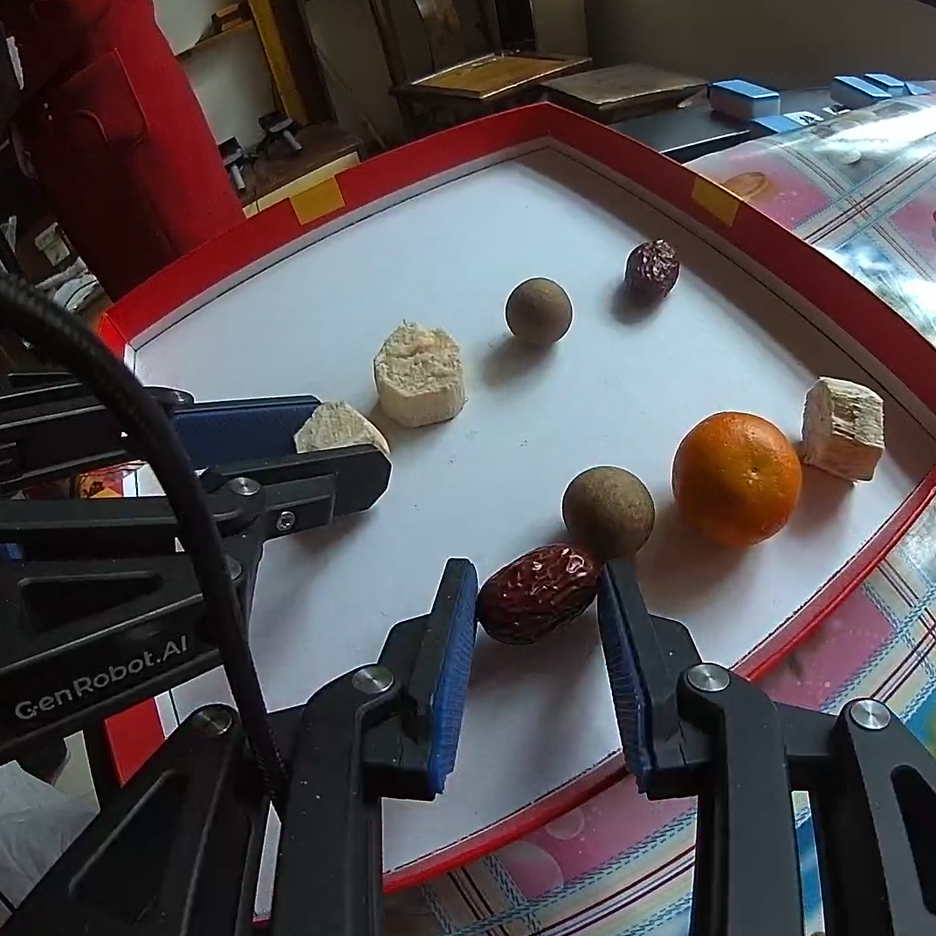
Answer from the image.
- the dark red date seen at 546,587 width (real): 2 centimetres.
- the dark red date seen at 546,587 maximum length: 3 centimetres.
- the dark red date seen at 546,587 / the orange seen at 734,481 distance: 5 centimetres.
